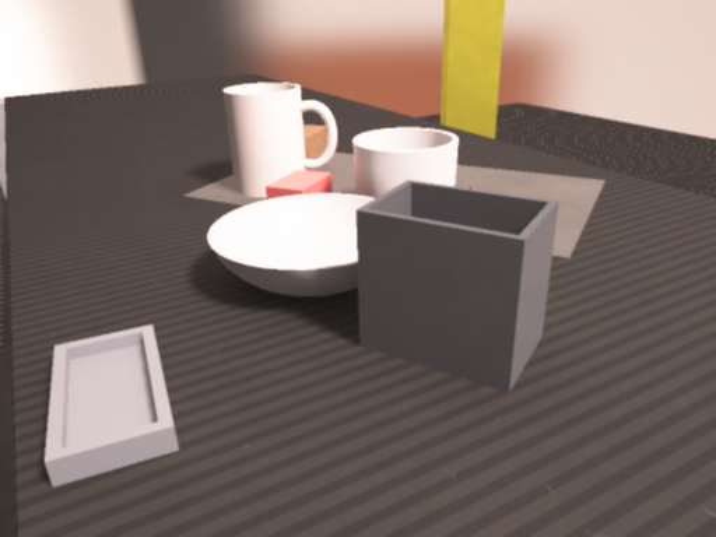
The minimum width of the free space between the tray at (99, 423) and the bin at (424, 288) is 11.1 centimeters.
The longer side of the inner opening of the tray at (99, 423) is 8.7 centimeters.
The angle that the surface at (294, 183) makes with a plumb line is 88 deg.
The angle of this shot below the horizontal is 25 deg.
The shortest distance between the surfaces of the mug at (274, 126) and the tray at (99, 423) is 28.2 centimeters.
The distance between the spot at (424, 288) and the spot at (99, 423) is 17.3 centimeters.
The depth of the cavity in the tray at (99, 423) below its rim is 0.8 centimeters.
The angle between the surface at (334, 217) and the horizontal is 53 deg.
